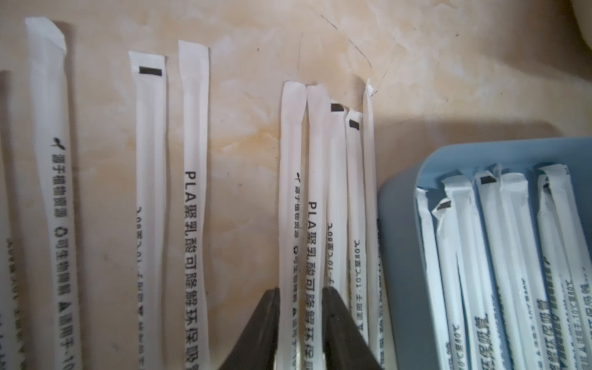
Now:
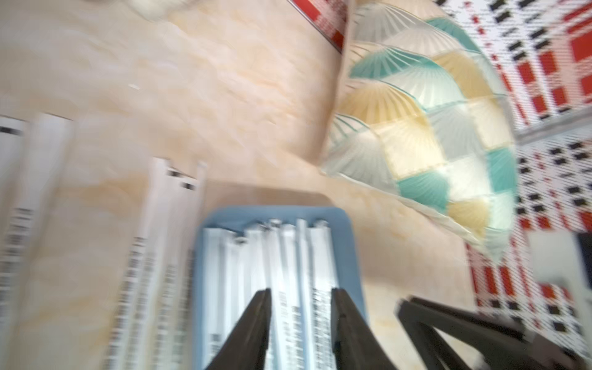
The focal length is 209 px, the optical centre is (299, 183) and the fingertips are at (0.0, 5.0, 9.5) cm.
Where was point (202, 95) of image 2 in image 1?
out of view
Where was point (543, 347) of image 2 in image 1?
out of view
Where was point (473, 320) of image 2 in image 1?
out of view
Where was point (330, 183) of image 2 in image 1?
[552, 100]
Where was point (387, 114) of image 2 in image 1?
out of view
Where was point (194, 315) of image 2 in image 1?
[394, 311]
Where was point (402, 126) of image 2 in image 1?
out of view
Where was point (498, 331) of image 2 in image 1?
out of view
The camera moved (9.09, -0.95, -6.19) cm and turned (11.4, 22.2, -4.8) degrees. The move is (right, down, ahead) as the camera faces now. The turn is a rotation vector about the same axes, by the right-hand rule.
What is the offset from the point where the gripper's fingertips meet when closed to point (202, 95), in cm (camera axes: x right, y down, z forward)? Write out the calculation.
In image 1: out of view, so can't triangulate
Depth by eye: about 23.8 cm
Right of the camera: about -11.1 cm
Down from the camera: about -9.4 cm
From the fingertips = (right, down, depth) - fingertips = (-11.1, -9.4, 23.8) - (0.0, 5.0, 9.5) = (-11.1, -14.4, 14.3) cm
Is that point where the fingertips would close? no
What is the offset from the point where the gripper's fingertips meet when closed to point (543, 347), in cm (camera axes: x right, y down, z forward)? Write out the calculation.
In image 1: out of view, so can't triangulate
Depth by eye: about 13.3 cm
Right of the camera: about 15.7 cm
Down from the camera: about 9.9 cm
From the fingertips = (right, down, depth) - fingertips = (15.7, 9.9, 13.3) - (0.0, 5.0, 9.5) = (15.7, 4.9, 3.8) cm
Is that point where the fingertips would close? no
